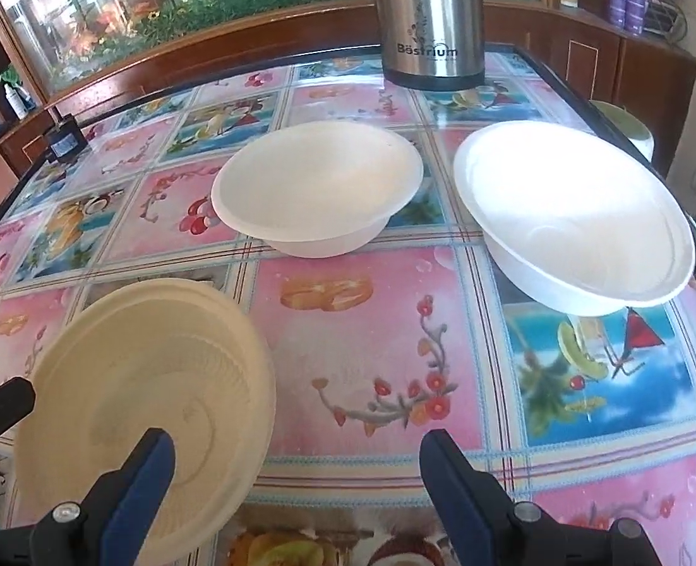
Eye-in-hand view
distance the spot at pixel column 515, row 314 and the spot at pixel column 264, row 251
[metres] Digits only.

0.161

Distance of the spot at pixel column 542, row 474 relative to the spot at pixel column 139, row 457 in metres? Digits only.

0.163

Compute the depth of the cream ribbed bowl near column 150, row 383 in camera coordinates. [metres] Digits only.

0.197

